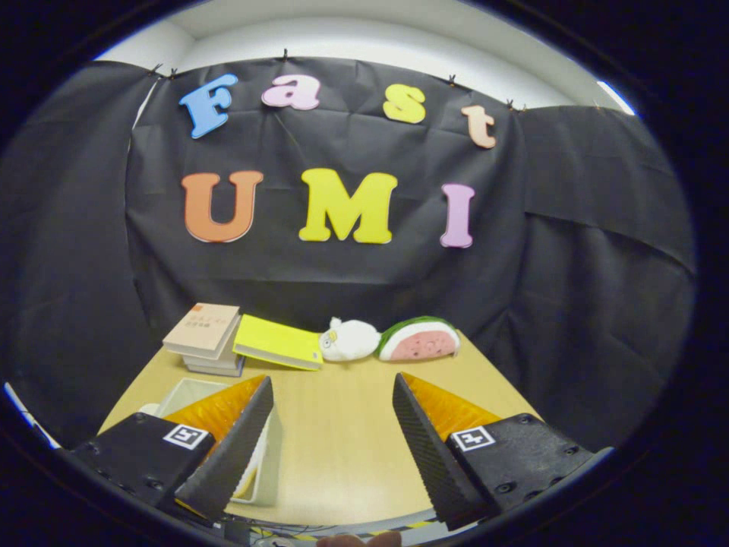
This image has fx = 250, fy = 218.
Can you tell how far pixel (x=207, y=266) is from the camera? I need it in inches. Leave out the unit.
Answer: 29.7
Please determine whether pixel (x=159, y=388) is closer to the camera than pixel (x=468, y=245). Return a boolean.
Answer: True
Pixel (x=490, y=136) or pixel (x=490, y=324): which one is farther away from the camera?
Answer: pixel (x=490, y=324)
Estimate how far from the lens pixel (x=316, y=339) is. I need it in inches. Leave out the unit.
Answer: 28.1
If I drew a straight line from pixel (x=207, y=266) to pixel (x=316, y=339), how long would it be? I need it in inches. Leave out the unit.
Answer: 19.5
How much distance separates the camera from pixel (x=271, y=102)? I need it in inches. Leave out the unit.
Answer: 24.6
